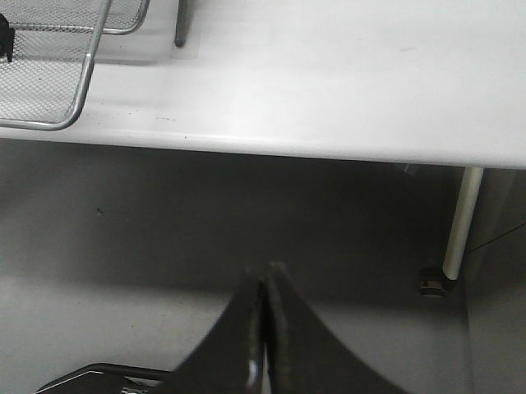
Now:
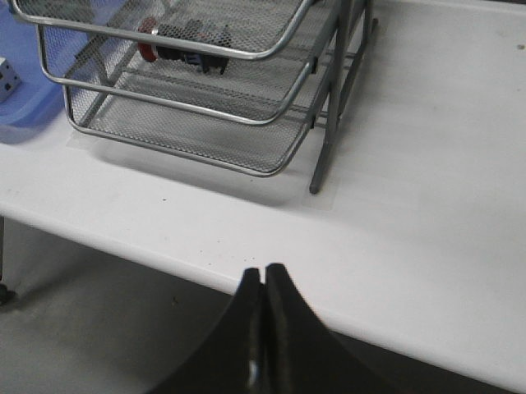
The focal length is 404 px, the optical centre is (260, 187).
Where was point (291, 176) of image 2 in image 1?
[155, 35]
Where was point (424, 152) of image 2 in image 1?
out of view
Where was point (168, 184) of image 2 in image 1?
[39, 64]
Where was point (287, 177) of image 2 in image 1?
[151, 38]
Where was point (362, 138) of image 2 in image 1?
out of view
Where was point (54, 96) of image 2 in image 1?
out of view
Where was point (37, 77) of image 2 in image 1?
out of view
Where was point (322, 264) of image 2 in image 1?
[196, 103]
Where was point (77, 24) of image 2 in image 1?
out of view
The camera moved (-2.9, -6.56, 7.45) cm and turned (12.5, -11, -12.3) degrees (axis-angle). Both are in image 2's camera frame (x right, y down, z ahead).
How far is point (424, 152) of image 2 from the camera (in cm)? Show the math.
Same point in image 1: out of view, so can't triangulate
Depth by eye ≈ 42.0 cm
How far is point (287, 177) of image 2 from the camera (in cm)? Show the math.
Same point in image 1: (151, 38)
Lens distortion: small
Corrected for the turn = (151, 38) rotated by (-12.5, 11, 12.3) degrees = (257, 124)
Shift in y = 124 - 177 = -53 px
Pixels from centre = 124 - 187 = -63 px
Depth = (focal length · move down - pixels from centre · move ahead) / shift = (404 · (-6.56) - (-63) · 7.45) / (-53) = (-2650.24 - (-469.35)) / (-53) = -2180.89 / (-53) = 41.1 cm
